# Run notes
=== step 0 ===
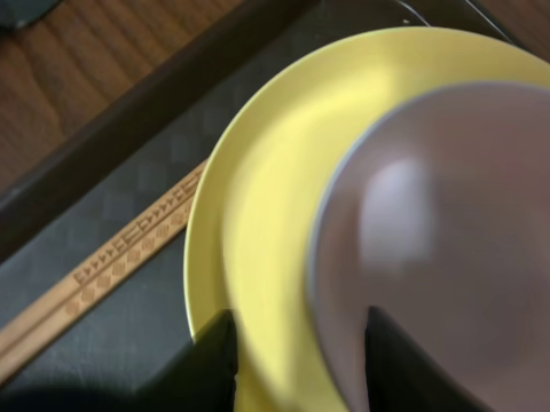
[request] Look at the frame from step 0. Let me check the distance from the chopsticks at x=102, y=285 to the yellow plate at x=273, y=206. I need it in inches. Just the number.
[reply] 2.8
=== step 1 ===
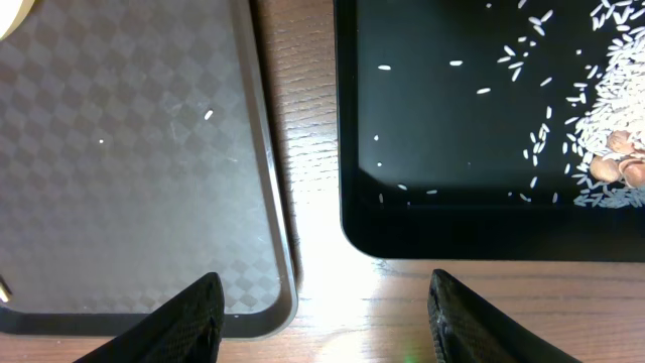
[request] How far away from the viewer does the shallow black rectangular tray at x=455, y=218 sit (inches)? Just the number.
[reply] 8.0
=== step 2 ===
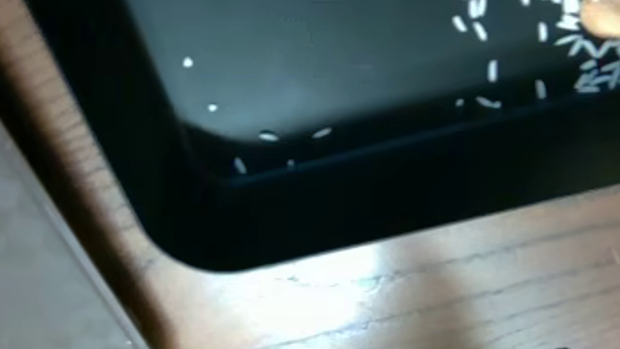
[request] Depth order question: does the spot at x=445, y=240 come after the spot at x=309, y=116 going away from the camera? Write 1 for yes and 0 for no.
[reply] 1
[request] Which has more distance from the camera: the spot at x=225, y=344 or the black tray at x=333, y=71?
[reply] spot at x=225, y=344
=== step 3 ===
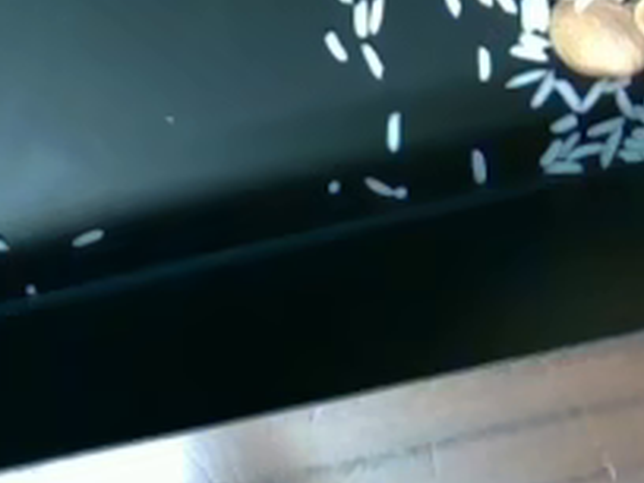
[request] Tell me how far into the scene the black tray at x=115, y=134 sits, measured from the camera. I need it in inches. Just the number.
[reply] 7.4
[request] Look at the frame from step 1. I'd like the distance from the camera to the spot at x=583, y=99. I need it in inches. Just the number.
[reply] 6.8
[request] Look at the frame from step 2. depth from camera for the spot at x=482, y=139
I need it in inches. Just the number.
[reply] 7.6
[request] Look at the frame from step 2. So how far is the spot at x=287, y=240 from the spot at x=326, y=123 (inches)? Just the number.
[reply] 1.7
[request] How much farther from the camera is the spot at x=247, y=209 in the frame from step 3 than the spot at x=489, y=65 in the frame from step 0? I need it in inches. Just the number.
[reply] 2.1
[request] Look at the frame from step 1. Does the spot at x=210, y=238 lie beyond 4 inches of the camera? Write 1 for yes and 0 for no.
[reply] 1
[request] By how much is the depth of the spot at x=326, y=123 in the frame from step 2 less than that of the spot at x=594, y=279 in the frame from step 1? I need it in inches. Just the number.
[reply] 1.2
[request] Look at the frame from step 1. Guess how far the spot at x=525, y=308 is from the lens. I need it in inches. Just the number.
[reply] 9.6
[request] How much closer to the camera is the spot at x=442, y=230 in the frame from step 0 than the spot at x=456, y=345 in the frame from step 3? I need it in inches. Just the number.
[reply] 1.5
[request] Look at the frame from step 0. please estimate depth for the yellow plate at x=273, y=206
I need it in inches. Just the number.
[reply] 5.8
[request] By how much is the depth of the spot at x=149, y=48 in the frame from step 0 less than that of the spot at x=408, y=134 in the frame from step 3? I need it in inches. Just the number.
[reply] 1.4
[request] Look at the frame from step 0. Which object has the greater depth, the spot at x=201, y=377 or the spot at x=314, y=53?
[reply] spot at x=314, y=53
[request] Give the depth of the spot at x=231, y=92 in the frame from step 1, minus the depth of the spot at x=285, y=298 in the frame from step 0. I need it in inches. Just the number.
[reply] 1.8
